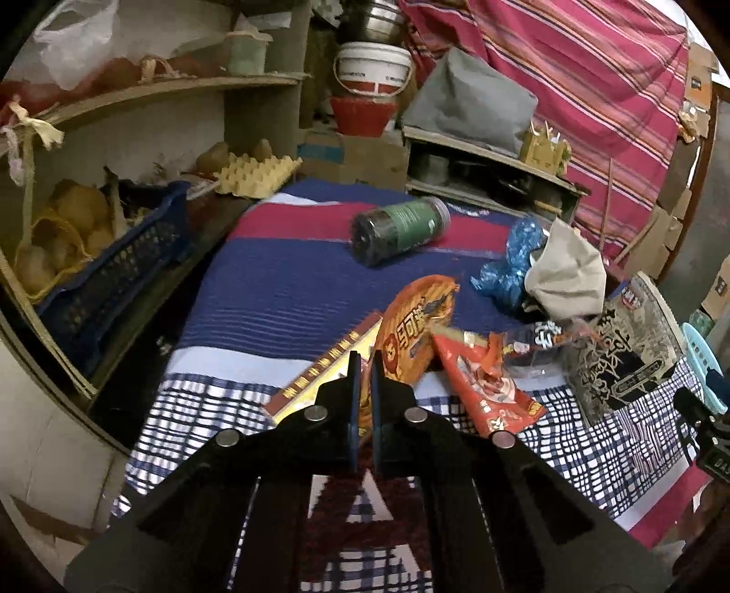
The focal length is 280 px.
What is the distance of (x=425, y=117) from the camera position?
0.959m

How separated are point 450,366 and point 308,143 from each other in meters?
0.838

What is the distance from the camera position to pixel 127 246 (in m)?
0.267

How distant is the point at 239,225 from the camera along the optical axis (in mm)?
341

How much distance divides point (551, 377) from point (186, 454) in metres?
0.300

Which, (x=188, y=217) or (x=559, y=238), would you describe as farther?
(x=188, y=217)

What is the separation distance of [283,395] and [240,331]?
0.080 m

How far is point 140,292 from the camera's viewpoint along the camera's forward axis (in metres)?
0.320

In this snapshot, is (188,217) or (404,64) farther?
(404,64)

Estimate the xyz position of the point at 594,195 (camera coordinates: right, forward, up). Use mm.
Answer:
(1332, 1160, 553)

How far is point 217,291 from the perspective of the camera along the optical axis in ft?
0.807

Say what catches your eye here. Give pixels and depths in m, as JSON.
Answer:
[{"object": "orange snack wrapper", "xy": [418, 329], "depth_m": 0.178}]

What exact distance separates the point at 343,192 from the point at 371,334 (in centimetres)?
28.1

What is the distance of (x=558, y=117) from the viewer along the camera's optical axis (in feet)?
3.112

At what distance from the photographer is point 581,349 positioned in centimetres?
19.8

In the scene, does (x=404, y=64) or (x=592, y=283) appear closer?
(x=592, y=283)

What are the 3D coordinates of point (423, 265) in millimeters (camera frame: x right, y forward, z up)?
(67, 322, 29)

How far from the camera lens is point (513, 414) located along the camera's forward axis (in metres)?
0.152
